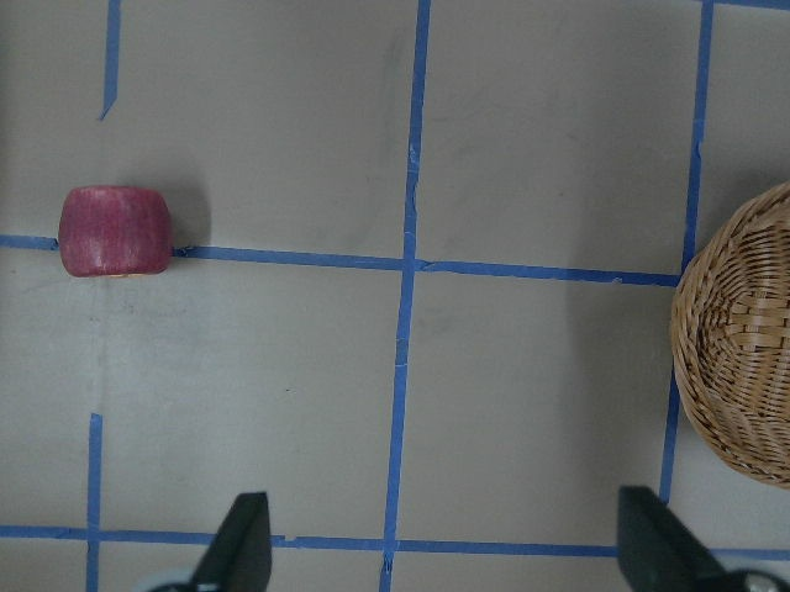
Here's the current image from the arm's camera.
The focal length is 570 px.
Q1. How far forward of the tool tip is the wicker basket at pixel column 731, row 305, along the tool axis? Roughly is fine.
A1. 13 inches

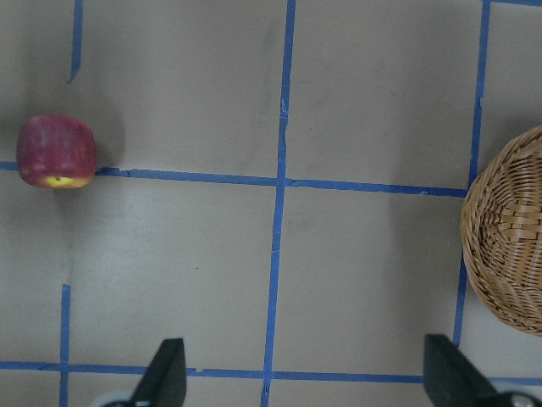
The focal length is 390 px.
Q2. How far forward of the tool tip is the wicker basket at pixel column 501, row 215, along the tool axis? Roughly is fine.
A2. 13 inches

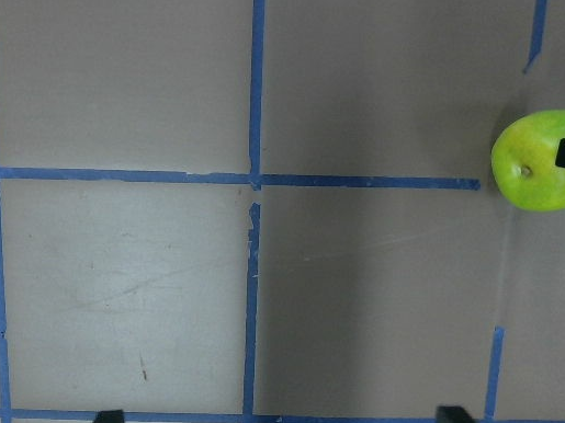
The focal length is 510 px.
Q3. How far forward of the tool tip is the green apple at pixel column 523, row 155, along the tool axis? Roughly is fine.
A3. 10 inches

